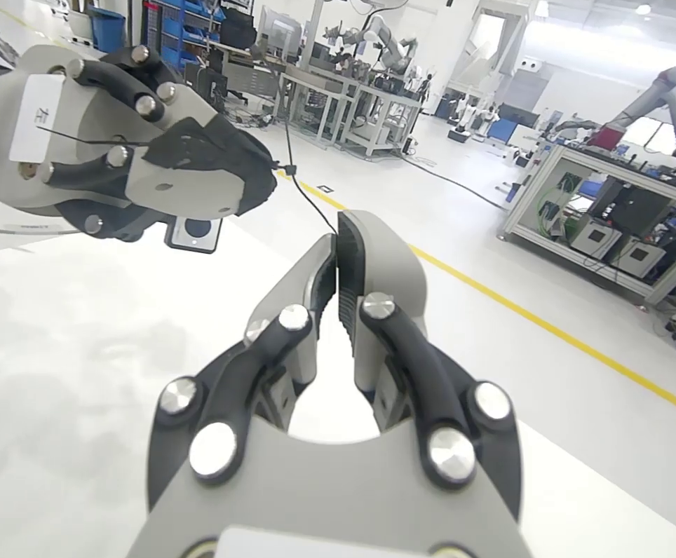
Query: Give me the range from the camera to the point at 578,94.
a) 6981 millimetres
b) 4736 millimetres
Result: b)
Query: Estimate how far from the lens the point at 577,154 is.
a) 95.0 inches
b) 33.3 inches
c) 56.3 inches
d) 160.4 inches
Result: a)
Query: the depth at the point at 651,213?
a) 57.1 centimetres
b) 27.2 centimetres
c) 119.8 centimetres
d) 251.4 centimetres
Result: d)
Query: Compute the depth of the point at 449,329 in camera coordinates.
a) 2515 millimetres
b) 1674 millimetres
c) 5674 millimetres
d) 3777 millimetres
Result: b)
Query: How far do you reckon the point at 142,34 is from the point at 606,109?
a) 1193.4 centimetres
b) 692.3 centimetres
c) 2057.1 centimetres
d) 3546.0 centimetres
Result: b)
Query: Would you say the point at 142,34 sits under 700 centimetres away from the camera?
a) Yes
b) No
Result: a)
